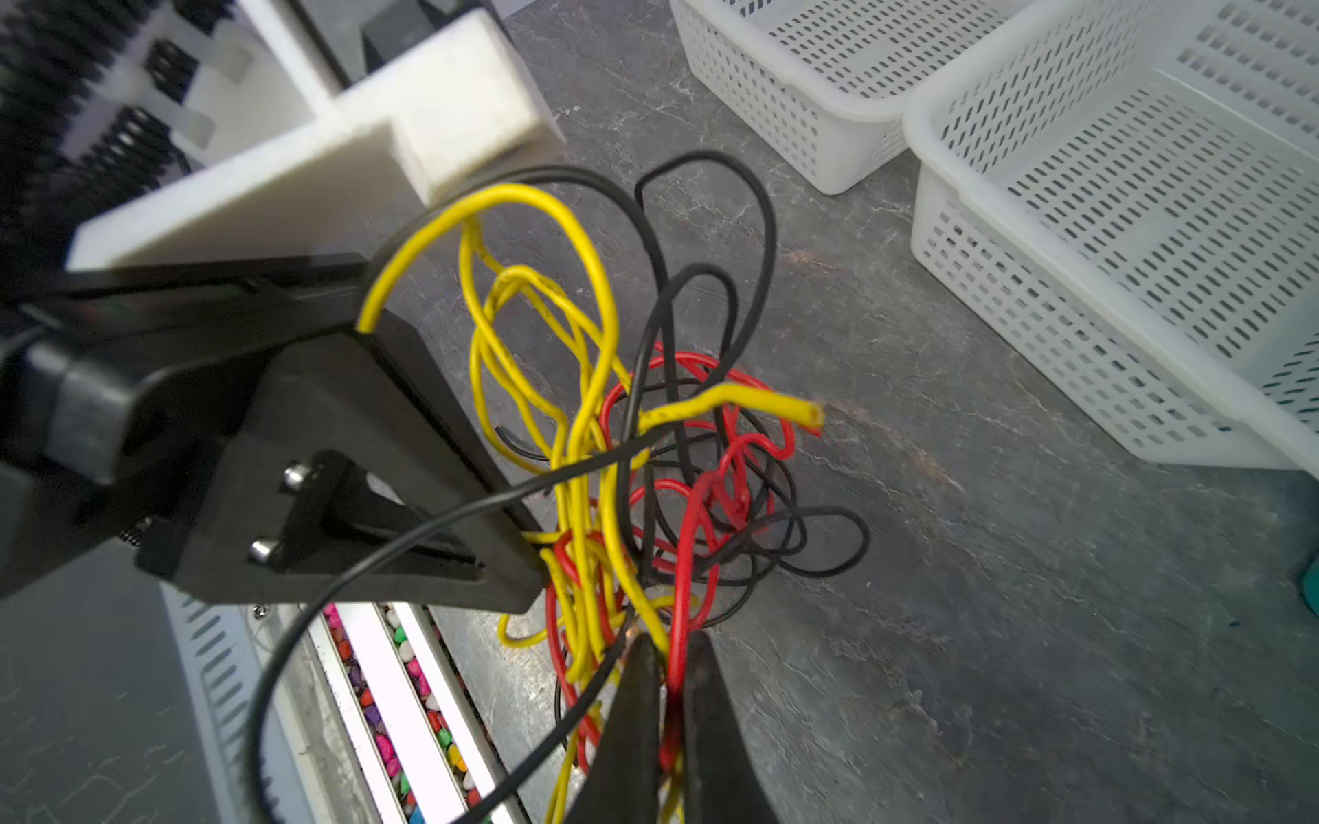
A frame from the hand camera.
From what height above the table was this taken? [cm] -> It's 29.7 cm up.
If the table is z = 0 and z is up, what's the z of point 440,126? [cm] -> It's 23.8 cm up.
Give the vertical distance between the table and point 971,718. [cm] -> Its height is 0.0 cm.
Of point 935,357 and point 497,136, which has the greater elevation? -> Point 497,136 is higher.
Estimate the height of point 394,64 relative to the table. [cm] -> It's 24.5 cm up.
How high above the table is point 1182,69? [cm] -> It's 2.2 cm up.
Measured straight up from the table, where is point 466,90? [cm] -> Its height is 24.1 cm.
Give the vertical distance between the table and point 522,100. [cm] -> Its height is 23.8 cm.
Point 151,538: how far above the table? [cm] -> It's 19.9 cm up.
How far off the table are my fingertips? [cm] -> The drop is 19.1 cm.
